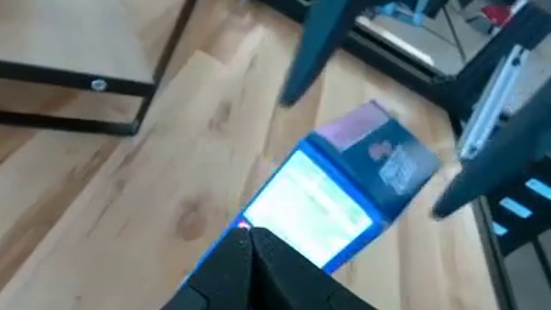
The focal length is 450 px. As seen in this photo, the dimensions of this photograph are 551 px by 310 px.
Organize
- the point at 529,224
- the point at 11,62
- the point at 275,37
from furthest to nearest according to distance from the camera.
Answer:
the point at 529,224, the point at 275,37, the point at 11,62

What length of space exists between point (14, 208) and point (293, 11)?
18.39 inches

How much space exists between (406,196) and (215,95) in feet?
0.802

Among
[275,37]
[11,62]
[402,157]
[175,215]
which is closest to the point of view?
[402,157]

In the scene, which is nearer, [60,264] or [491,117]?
[60,264]

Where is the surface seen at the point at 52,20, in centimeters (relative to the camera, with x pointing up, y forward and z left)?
(8.5, 26.8, 13.9)

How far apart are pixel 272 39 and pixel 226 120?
0.646 ft

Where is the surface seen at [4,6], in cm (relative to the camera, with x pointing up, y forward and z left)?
(9.0, 25.4, 16.3)

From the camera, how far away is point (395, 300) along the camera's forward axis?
32.0cm

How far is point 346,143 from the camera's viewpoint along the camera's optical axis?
17.7 cm

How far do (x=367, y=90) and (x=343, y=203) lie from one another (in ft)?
1.361

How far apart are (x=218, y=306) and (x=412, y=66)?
635 millimetres

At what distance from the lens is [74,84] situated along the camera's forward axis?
25.1cm

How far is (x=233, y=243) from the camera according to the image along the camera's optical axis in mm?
93

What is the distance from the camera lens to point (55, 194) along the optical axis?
23.5 centimetres

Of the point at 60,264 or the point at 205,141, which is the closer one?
the point at 60,264

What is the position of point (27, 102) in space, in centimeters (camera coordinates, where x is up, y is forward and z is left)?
(3.4, 27.0, 15.8)

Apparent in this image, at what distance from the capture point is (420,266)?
1.198ft

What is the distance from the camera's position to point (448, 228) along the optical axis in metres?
0.427

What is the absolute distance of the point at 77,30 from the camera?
0.900ft

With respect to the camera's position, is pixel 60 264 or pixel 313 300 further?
pixel 60 264

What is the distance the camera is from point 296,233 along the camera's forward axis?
180mm

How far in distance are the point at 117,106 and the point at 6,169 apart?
99mm
